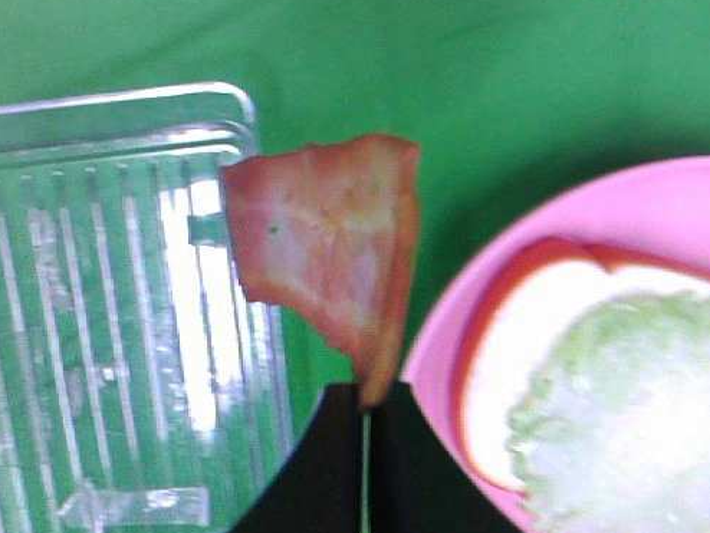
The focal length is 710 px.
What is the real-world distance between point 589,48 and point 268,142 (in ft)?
0.40

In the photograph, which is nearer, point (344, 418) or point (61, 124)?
point (344, 418)

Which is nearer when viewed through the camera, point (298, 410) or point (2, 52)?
point (2, 52)

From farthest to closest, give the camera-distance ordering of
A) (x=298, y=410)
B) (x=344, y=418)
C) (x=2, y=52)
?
(x=298, y=410) > (x=2, y=52) > (x=344, y=418)

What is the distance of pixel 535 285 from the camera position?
0.814 feet

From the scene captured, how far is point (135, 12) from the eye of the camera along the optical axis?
241 millimetres

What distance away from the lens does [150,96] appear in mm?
247

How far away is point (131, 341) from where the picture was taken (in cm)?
26.5

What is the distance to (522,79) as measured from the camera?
0.836ft

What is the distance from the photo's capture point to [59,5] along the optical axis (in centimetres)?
23.9

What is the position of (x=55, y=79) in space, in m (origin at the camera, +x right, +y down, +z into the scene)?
(-0.103, -0.064, 0.244)

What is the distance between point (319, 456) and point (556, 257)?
6.92 inches

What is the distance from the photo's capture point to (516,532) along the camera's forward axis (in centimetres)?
7.5

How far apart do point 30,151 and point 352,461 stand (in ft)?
0.67

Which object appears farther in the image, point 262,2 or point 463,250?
point 463,250

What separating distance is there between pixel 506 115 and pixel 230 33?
0.10 metres

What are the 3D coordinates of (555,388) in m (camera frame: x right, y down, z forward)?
(0.072, 0.044, 0.255)

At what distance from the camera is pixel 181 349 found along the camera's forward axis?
0.27 m

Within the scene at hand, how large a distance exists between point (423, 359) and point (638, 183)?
94 millimetres

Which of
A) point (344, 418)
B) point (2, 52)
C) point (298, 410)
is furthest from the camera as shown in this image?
point (298, 410)

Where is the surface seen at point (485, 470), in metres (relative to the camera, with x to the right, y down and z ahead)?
(0.048, 0.075, 0.265)

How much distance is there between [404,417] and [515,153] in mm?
178

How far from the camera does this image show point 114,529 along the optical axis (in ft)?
0.92
